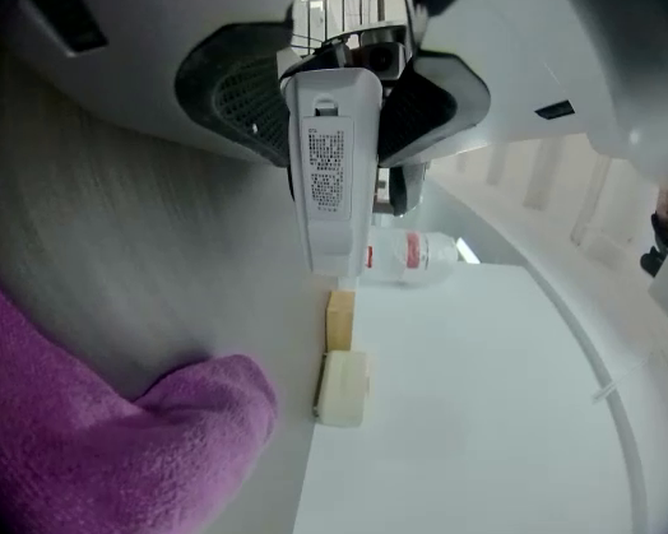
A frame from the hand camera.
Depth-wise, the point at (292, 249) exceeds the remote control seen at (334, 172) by 142 millimeters.
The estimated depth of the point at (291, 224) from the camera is 217 millimeters.
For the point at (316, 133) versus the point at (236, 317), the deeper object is the point at (236, 317).
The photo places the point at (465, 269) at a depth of 1089 millimeters.
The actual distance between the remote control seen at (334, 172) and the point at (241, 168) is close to 67 millimeters.
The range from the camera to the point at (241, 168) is 111 millimeters.
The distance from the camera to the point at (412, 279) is 896 millimeters.
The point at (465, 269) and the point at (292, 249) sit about 1242 millimeters from each other.
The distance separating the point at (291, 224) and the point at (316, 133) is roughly 148 millimeters.
